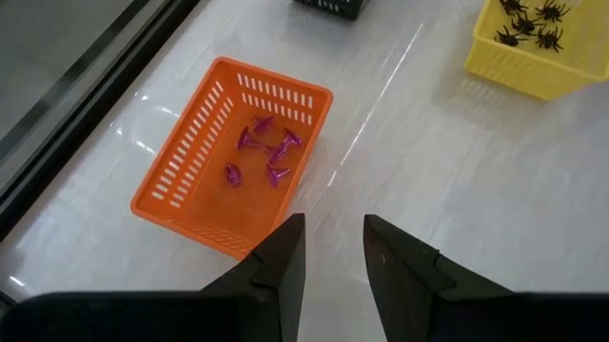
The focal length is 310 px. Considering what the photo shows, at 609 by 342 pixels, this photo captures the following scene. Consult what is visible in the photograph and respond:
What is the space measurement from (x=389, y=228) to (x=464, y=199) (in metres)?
0.221

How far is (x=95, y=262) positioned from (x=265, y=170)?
17.6 centimetres

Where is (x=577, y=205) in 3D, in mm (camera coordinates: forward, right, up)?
(273, 241, -28)

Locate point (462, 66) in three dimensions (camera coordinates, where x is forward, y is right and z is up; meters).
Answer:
(0.324, 0.165, 0.114)

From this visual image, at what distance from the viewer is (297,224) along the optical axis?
95mm

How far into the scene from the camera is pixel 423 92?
31.7 cm

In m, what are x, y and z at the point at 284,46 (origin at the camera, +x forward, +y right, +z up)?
(0.346, -0.025, 0.145)

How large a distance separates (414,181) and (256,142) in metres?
0.156

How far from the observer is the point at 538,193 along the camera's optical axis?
0.912 feet

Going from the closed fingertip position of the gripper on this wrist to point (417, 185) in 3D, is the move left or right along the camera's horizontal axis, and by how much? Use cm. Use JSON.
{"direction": "right", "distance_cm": 9.2}

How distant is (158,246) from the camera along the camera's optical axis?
0.924ft

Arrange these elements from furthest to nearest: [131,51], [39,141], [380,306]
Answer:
[131,51] > [39,141] > [380,306]

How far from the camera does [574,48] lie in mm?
312

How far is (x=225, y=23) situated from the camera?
36.1 centimetres

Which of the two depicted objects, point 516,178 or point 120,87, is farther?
point 120,87

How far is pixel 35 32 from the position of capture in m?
1.362

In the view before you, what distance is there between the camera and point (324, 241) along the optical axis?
275 mm

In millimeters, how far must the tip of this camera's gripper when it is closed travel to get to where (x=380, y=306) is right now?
30

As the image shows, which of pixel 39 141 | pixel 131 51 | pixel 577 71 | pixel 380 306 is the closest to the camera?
pixel 380 306

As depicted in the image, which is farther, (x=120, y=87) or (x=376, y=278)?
(x=120, y=87)

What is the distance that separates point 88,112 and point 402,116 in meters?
0.320

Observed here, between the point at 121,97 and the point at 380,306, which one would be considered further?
the point at 121,97

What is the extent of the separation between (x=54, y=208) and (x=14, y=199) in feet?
0.103

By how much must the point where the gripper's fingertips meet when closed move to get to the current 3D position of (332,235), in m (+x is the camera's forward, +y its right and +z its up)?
(0.167, 0.013, -0.035)

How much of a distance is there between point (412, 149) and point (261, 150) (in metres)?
0.147

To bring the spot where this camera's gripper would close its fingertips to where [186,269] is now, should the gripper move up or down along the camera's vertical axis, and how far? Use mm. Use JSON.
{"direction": "down", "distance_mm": 66}

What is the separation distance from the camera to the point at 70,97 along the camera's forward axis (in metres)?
0.325
